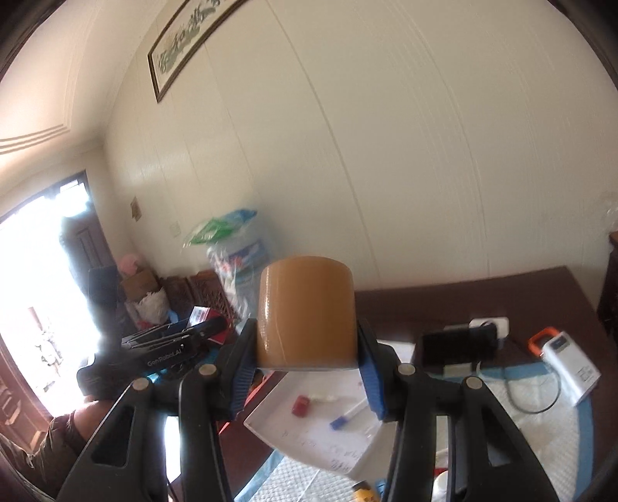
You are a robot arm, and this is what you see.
farther from viewpoint the spot at (407,115) vs the spot at (123,372) - the spot at (407,115)
farther from camera (the spot at (393,434) vs the spot at (489,221)) - the spot at (489,221)
measured depth of the spot at (276,309) - 9.5 centimeters
distance the spot at (276,309) to the spot at (489,221) - 69.7 centimeters
